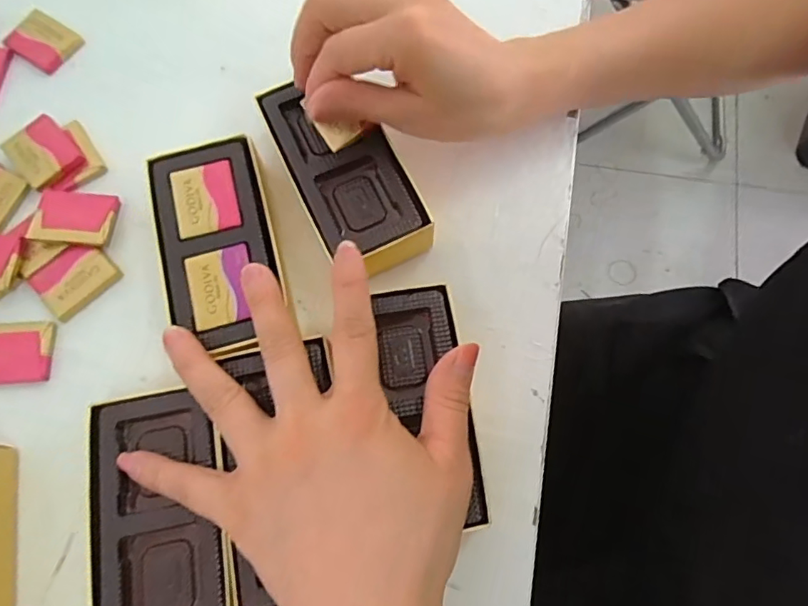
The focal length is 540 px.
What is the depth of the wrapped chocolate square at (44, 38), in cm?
34.3
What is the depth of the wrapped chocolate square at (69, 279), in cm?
29.6
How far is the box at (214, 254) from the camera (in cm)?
28.9
